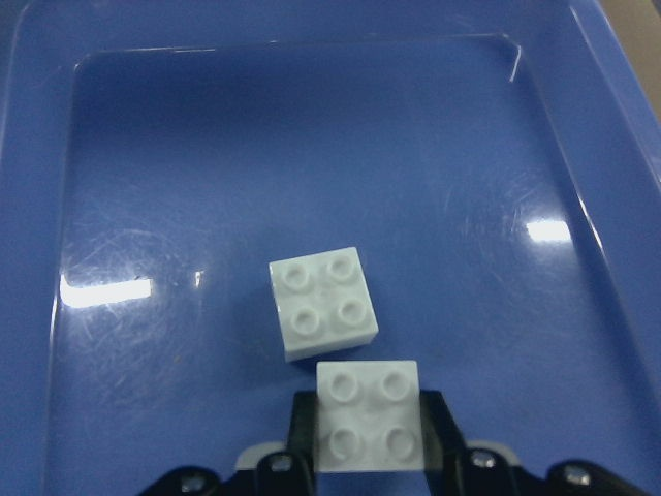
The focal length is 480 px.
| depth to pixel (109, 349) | 173 mm. |
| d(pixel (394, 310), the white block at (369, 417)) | 50 mm. |
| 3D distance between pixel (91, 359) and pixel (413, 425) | 114 mm. |
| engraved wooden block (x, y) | Not in the image. |
